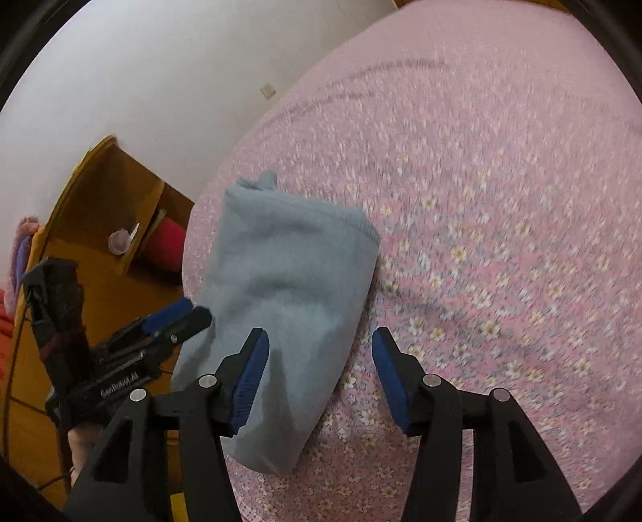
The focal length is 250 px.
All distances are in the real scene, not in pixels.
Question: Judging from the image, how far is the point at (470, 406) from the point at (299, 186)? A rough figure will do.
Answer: Somewhere around 253 mm.

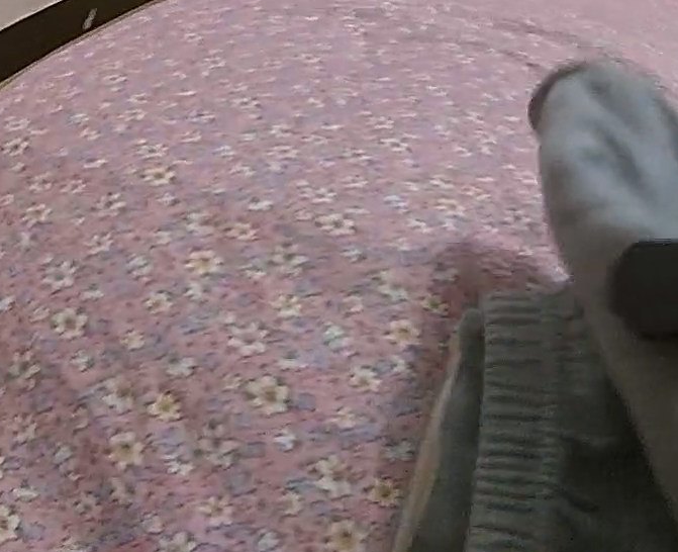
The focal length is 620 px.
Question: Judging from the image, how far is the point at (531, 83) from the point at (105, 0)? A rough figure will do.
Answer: Somewhere around 1719 mm.

